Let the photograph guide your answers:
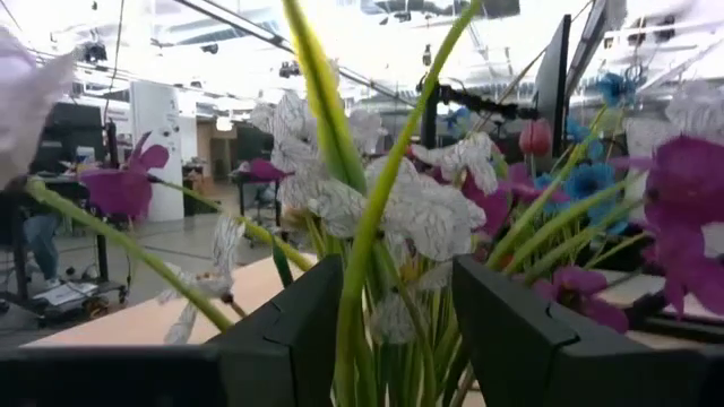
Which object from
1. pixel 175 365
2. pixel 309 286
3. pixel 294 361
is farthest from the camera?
pixel 309 286

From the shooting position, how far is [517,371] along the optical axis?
69 mm

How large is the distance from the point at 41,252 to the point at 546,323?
3606 millimetres

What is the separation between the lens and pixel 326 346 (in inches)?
3.17

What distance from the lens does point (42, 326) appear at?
2323mm

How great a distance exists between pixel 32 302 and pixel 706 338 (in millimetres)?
3377

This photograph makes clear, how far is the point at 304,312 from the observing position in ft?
0.23

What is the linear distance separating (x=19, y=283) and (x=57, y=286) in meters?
0.21

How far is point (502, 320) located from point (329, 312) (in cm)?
3.7

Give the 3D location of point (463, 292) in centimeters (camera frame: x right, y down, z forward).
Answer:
(2.5, 2.2, 9.5)

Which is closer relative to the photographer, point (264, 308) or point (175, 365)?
point (175, 365)

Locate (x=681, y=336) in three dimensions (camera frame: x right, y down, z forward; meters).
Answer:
(0.547, 0.224, 0.626)

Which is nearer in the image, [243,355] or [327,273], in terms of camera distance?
[243,355]

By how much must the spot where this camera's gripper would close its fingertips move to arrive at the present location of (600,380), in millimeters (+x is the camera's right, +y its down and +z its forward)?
(21, 4, -61)

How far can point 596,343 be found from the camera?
58 mm

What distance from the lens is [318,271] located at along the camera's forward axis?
0.09 m

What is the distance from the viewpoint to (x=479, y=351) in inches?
3.37

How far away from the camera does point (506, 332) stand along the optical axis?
7.3 cm

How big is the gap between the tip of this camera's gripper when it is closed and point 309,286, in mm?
36

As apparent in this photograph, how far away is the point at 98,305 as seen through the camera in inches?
104.00

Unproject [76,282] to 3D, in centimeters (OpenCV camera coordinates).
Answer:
(-223.8, 58.5, 280.7)

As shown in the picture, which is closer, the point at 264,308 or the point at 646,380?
the point at 646,380

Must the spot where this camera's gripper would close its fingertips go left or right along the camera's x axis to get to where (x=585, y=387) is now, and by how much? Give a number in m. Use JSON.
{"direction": "right", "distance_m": 0.021}

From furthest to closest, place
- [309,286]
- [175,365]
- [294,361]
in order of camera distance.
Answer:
[309,286] → [294,361] → [175,365]

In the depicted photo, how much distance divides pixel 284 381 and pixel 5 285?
3.66 metres

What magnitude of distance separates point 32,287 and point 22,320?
1.220ft
